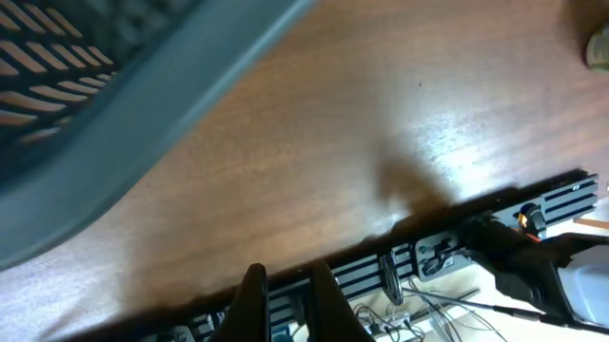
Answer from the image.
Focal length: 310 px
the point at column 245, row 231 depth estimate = 378 mm
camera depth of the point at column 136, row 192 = 339 mm
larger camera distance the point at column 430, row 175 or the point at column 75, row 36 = the point at column 430, row 175
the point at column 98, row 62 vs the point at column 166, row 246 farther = the point at column 166, row 246
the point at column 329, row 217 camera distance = 396 mm
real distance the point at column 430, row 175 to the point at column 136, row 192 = 360 mm
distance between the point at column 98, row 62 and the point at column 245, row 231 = 229 mm
